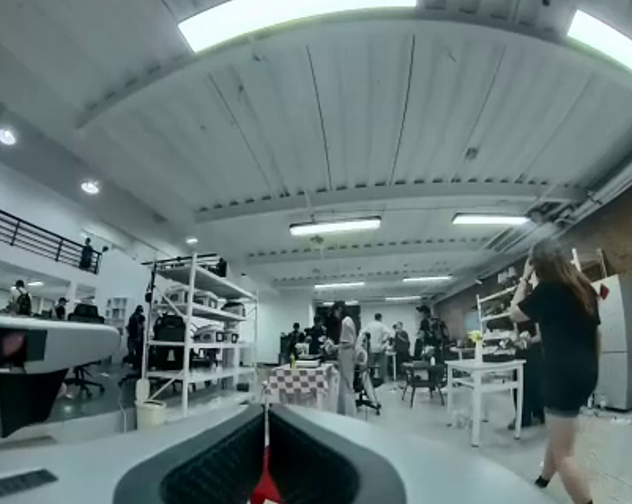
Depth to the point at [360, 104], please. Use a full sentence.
As far as I can tell, the point at [360, 104] is 203 cm from the camera.
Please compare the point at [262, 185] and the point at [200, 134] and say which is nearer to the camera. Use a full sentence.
In the comparison between the point at [262, 185] and the point at [200, 134], the closer to the camera is the point at [200, 134].
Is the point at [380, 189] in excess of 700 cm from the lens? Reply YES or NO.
NO
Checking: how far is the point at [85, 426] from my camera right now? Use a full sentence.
The point at [85, 426] is at a depth of 118 cm.
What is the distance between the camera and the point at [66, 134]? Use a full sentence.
The estimated depth of the point at [66, 134] from the camera is 155 cm.
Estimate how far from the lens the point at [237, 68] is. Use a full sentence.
Seen from the camera, the point at [237, 68] lies at a depth of 158 cm.
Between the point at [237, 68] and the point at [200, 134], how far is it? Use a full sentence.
The point at [200, 134] and the point at [237, 68] are 81 cm apart.
